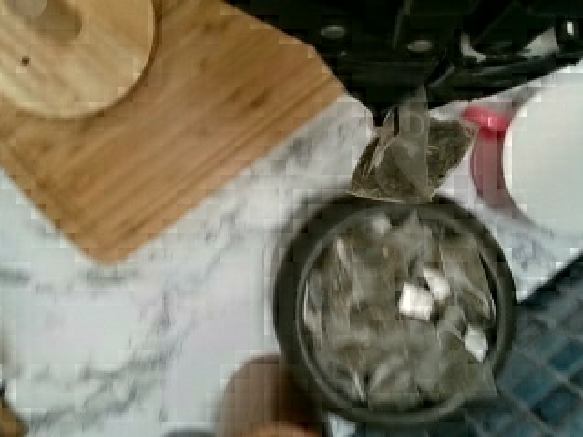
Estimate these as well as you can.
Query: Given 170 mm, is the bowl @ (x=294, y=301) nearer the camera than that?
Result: no
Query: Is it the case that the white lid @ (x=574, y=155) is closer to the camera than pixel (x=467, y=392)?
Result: no
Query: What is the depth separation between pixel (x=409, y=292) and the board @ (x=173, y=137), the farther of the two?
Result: The difference in camera distance, the board @ (x=173, y=137) minus pixel (x=409, y=292), is 116 mm.
